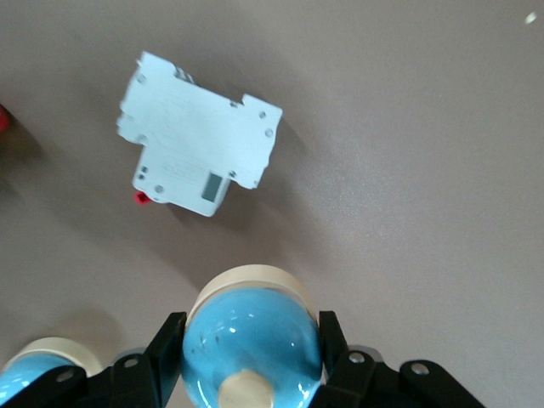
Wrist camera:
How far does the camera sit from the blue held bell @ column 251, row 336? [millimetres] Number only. 120
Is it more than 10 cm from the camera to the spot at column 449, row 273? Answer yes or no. Yes.
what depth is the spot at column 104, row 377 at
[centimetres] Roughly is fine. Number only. 11
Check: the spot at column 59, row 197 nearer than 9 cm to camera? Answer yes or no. No.
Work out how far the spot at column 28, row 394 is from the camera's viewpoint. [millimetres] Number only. 95
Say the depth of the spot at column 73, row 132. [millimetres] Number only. 197
